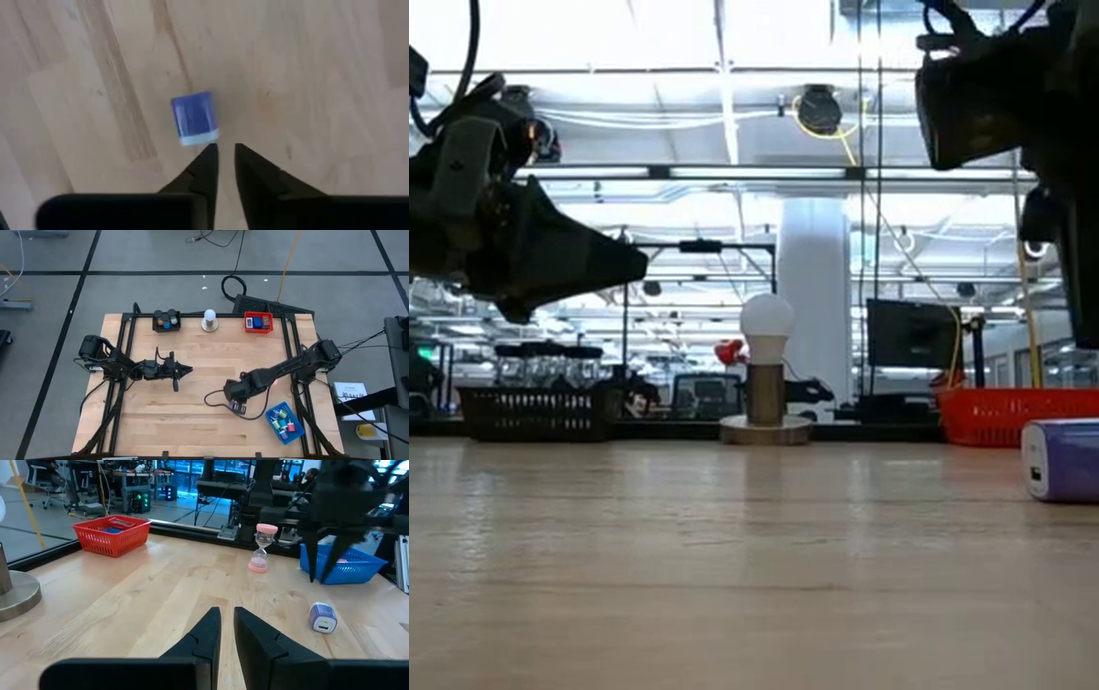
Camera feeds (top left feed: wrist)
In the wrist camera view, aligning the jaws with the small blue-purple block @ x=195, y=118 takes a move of 1.7 cm left and 0.6 cm up.
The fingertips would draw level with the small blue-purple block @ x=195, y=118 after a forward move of 3.0 cm.
